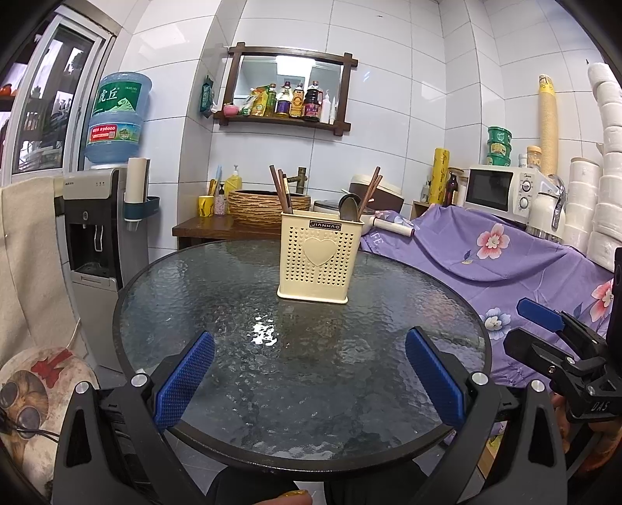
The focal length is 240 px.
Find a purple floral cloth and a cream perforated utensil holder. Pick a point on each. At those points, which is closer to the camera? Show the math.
Purple floral cloth: at (482, 256), depth ≈ 76.7 cm
Cream perforated utensil holder: at (318, 244), depth ≈ 40.5 cm
Comparison: 40.5 < 76.7
Closer to the camera: cream perforated utensil holder
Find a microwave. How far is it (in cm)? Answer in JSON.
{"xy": [504, 192], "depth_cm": 77.1}
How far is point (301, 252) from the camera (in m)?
0.411
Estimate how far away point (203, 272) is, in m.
0.504
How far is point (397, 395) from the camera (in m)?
0.234
